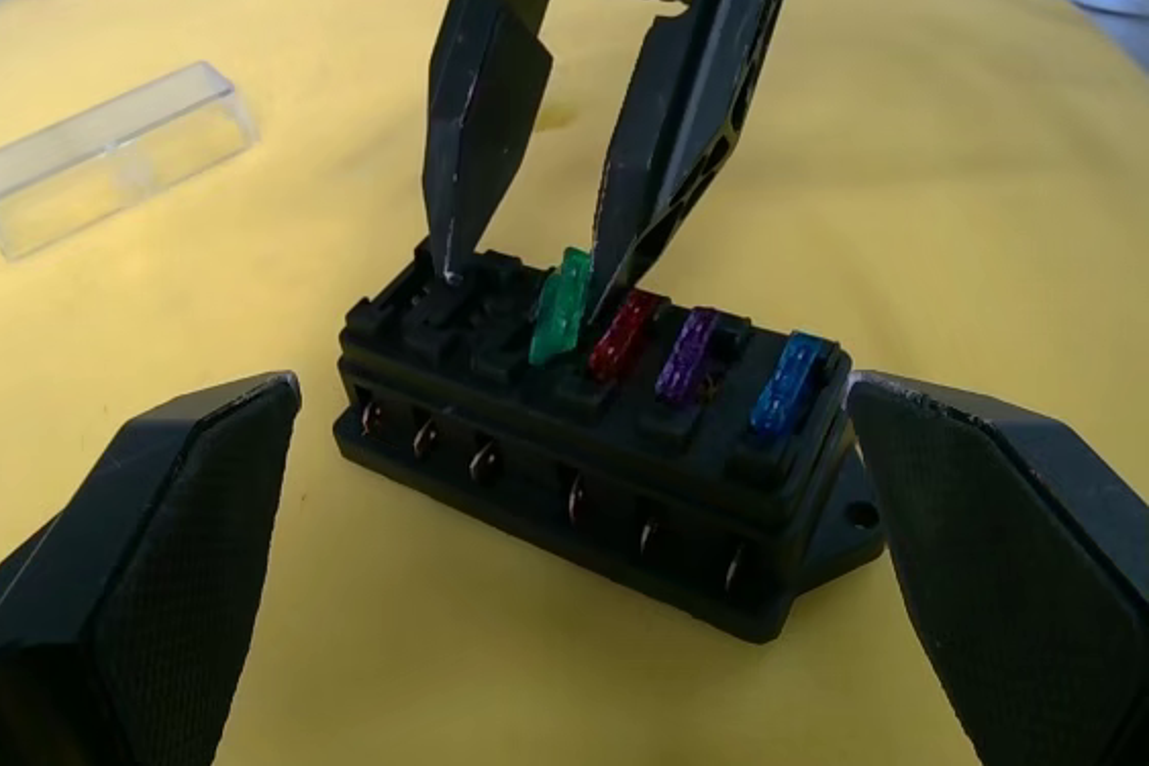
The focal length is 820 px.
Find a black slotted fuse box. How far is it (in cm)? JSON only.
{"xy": [721, 515], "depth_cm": 12.2}
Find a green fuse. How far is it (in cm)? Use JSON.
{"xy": [562, 301], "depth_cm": 14.7}
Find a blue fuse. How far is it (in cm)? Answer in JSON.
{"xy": [778, 403], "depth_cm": 12.3}
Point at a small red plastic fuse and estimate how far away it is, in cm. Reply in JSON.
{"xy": [615, 348], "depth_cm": 14.0}
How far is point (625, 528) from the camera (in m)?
0.137
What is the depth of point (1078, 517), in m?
0.063
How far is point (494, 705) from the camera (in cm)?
12.9
